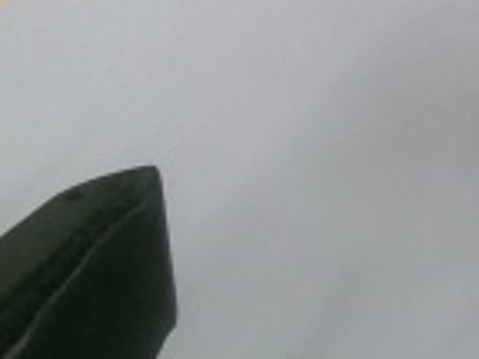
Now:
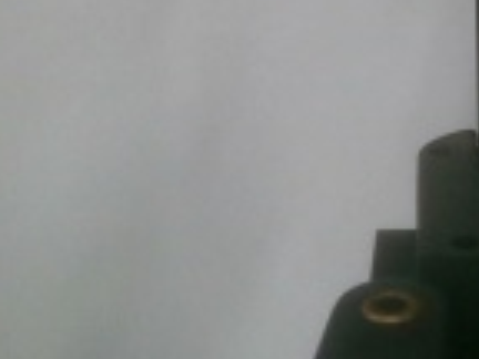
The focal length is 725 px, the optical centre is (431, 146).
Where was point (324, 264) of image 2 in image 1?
out of view
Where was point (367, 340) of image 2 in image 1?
on the gripper
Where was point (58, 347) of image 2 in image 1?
out of view
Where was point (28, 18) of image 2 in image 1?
out of view
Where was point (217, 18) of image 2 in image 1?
out of view
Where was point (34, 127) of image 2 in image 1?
out of view
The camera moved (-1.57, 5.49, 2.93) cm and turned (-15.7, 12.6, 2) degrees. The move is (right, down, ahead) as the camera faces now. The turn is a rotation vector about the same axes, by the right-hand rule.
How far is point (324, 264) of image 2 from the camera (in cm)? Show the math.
In image 1: out of view, so can't triangulate
Depth by eye ≈ 17.9 cm
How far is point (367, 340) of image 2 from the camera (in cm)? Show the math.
In image 1: it moves with the camera, so can't triangulate
Depth by eye ≈ 6.7 cm
